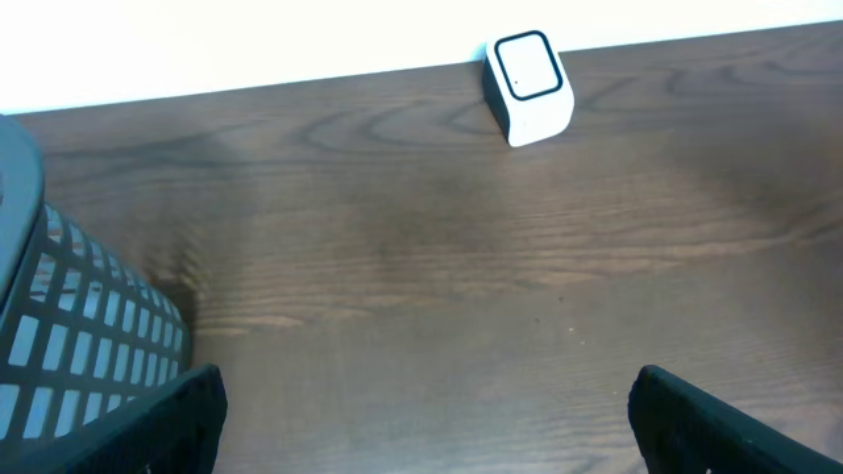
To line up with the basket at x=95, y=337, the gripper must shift left.
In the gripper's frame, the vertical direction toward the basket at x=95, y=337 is down.
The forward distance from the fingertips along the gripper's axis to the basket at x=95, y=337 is 15.8 cm.
